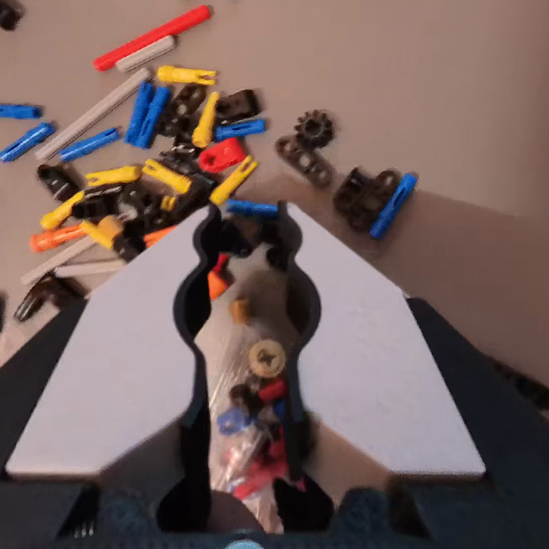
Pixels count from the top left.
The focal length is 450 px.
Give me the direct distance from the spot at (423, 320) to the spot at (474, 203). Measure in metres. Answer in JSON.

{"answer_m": 0.084}

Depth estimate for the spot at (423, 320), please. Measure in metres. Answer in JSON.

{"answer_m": 0.091}

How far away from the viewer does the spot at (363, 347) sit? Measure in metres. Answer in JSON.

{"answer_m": 0.085}

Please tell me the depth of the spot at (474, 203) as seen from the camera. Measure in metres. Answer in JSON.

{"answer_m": 0.158}

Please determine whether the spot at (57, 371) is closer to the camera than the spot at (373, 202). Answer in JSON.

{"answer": true}

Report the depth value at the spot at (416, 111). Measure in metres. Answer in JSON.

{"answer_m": 0.158}

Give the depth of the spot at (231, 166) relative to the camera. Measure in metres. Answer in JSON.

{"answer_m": 0.166}

